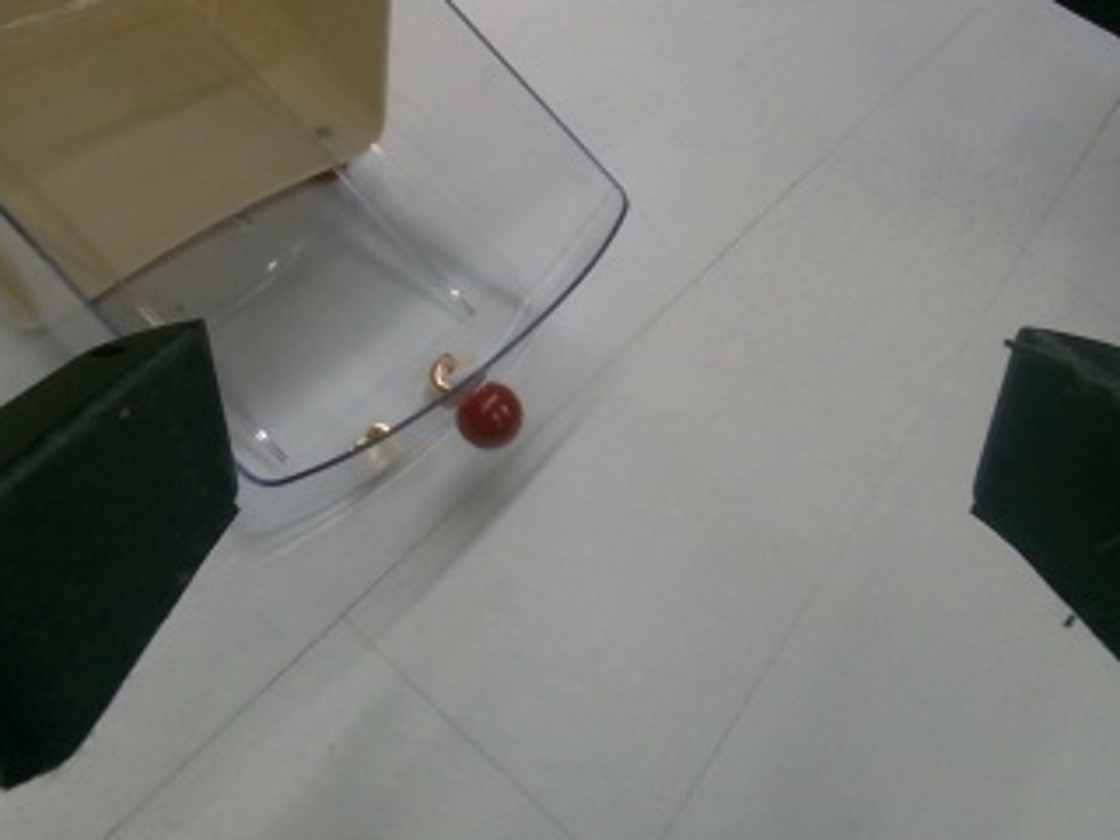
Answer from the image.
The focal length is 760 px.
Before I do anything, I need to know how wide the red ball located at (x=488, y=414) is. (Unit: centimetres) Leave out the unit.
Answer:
1.6
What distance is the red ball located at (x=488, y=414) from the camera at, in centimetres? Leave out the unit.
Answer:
18.8
